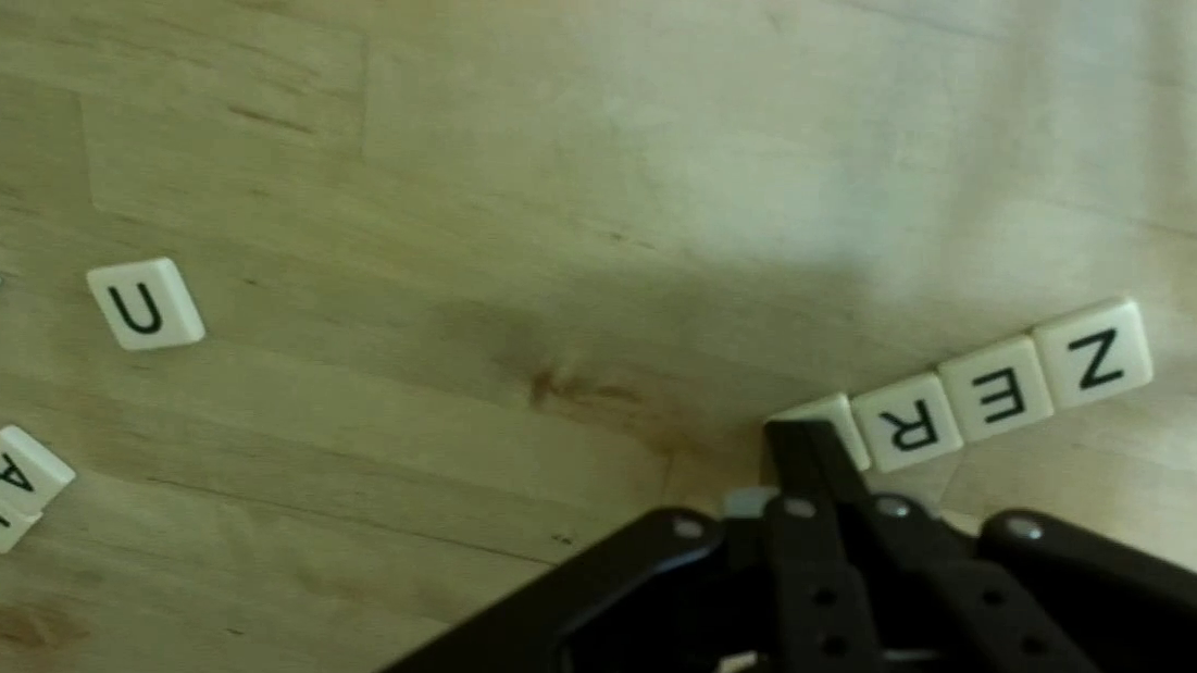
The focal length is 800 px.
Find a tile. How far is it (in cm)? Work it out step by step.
Location: (995, 382)
Edges: (951, 405), (1042, 373)
Size in pixels = √((1042 - 951)² + (405 - 373)²) = 96 px
True size ≈ 1.9 cm
Distance = focal length · true size / size in pixels = 800 · 1.9 / 96 = 15.8 cm
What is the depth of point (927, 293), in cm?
15.7
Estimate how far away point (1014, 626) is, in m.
0.091
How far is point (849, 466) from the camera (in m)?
0.145
